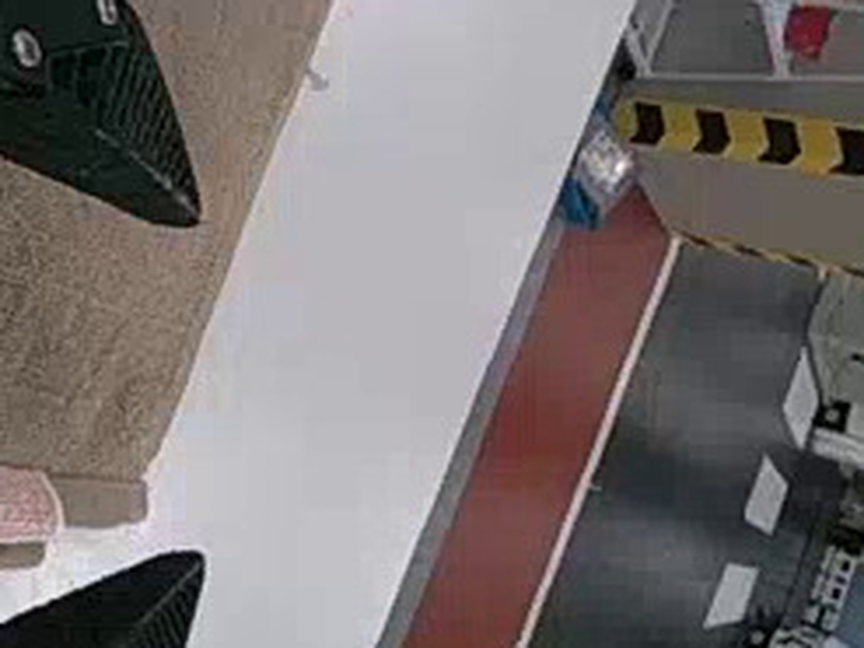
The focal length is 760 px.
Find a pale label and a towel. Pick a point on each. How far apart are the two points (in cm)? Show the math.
Pale label: at (12, 506), depth ≈ 20.8 cm
Towel: at (54, 299), depth ≈ 21.6 cm
Difference in the image plane ≈ 5.8 cm
Depth difference = 21.6 - 20.8 = 0.8 cm
Straight-line distance = √(difference in the image plane² + depth difference²) = √(5.8² + 0.8²) = 5.9 cm
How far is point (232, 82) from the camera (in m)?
0.245
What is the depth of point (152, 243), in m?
0.238
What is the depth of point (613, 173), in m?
2.045
